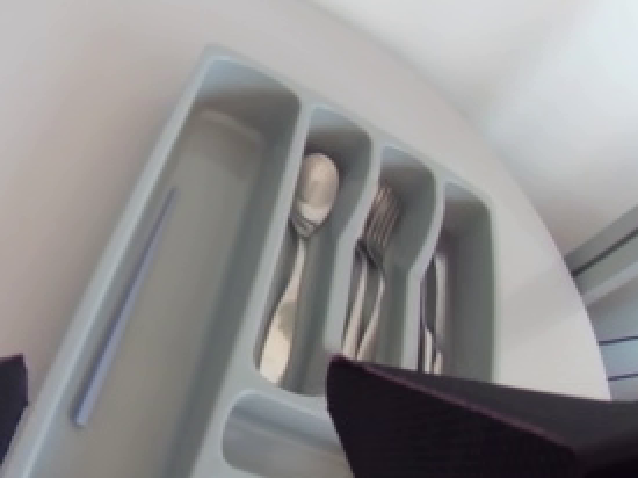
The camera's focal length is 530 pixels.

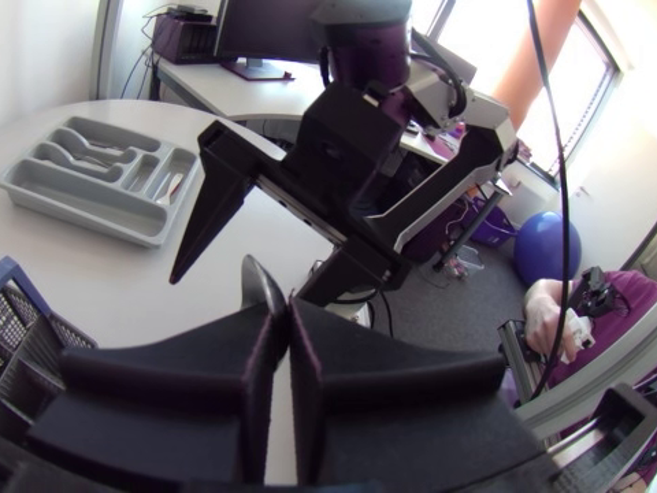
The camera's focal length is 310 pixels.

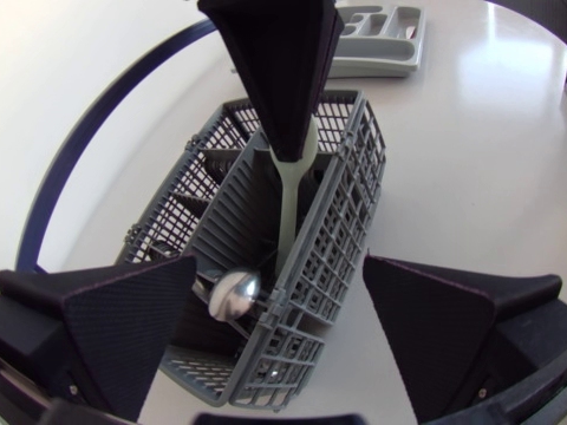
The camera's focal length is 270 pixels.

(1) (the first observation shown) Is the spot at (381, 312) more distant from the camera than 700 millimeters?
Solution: No.
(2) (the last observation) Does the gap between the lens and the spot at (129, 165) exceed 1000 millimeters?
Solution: No.
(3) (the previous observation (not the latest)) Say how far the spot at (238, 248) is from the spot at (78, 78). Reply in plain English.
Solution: Best guess: 1011 millimeters.
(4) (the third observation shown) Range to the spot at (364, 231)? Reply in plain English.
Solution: Looks like 207 millimeters.
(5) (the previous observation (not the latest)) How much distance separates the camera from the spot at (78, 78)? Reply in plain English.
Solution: The depth is 751 millimeters.
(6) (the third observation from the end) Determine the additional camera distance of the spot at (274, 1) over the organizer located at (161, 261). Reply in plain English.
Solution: Estimated 250 millimeters.
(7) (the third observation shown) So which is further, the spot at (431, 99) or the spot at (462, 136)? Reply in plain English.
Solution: Farther: the spot at (431, 99)
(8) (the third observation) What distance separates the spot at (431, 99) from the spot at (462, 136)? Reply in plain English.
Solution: Around 79 millimeters.
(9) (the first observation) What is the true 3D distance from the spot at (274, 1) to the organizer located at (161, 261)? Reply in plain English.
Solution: It's about 390 millimeters.
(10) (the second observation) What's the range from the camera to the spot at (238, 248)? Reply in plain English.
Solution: It's 531 millimeters away.
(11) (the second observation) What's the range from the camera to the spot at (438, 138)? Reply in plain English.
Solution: Its depth is about 1695 millimeters.
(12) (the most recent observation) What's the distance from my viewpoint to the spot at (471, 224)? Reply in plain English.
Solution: 201 millimeters, roughly.
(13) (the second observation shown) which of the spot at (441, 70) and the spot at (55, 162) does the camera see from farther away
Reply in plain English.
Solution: The spot at (55, 162) sits farther back.
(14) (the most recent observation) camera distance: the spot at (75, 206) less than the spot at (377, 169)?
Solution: No.
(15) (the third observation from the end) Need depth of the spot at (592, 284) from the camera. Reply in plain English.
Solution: It's roughly 603 millimeters from the lens.
